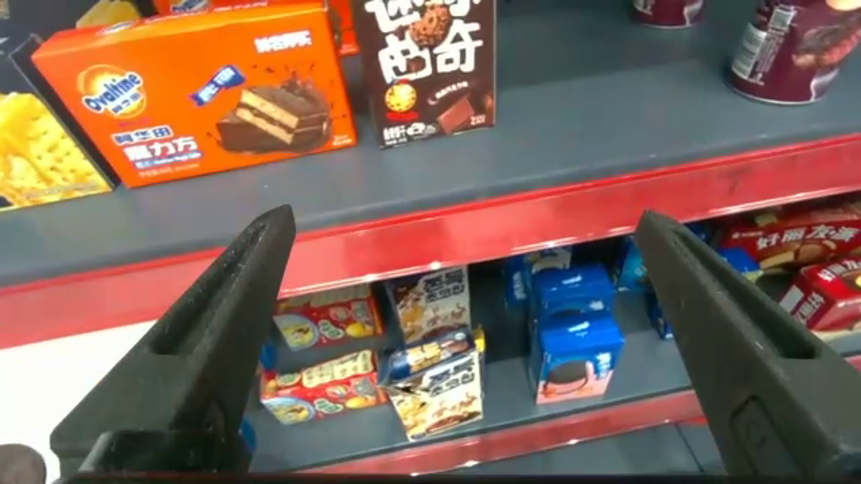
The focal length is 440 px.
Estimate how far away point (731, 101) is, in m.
0.34
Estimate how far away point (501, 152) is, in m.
0.32
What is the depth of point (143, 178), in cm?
31.5
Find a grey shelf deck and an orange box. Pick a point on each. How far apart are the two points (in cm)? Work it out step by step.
Grey shelf deck: at (620, 106), depth: about 34.6 cm
Orange box: at (202, 93), depth: about 28.2 cm
Difference across the image: about 29.6 cm
Depth difference = 34.6 - 28.2 = 6.4 cm
Straight-line distance = sqrt(difference across the image^2 + depth difference^2) = sqrt(29.6^2 + 6.4^2) = 30.3 cm
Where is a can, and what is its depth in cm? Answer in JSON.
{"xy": [802, 34], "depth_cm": 29.8}
